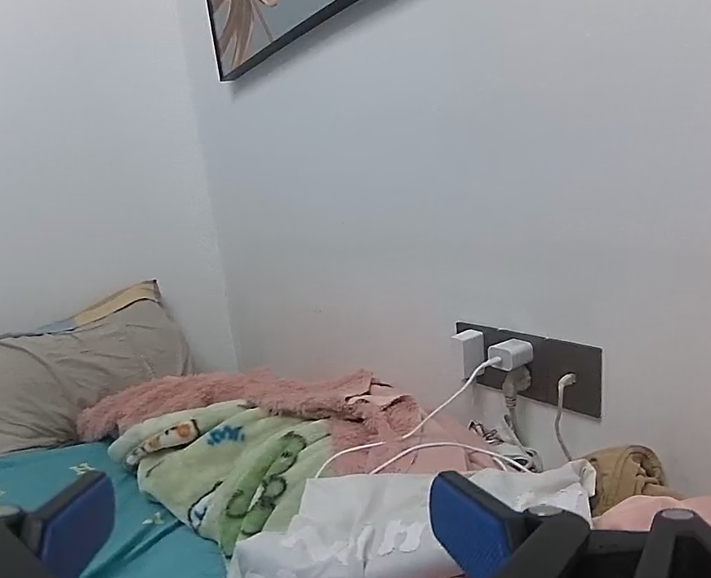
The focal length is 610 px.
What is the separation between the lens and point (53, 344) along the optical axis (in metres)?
1.28

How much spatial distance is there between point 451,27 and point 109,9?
44.90 inches

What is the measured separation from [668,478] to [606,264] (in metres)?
0.25

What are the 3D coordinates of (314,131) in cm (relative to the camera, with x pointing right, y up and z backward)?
(-7.1, 29.4, -109.8)

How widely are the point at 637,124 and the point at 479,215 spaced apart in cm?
27.2

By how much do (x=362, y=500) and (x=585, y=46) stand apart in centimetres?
52.5

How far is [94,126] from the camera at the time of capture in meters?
1.46

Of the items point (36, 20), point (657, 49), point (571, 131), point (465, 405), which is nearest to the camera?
point (657, 49)

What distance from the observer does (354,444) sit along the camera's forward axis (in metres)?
0.72

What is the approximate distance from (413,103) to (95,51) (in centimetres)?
104.5

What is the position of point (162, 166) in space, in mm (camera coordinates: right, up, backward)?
(-519, 340, -1574)

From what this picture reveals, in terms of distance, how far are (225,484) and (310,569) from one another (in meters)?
0.41

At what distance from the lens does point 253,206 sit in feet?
4.52

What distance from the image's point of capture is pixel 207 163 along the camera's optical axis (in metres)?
1.57

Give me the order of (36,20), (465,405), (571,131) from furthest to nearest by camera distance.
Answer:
(36,20) → (465,405) → (571,131)

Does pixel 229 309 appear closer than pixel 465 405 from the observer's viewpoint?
No

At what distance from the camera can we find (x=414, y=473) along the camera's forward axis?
58.9 cm

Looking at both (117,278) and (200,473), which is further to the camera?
(117,278)

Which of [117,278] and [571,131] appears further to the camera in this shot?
[117,278]

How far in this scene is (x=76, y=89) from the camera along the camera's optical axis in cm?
142.6

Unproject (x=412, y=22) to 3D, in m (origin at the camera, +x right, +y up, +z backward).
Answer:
(0.091, 0.384, -0.815)

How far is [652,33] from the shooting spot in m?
0.52

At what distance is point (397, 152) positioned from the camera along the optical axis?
2.992 ft
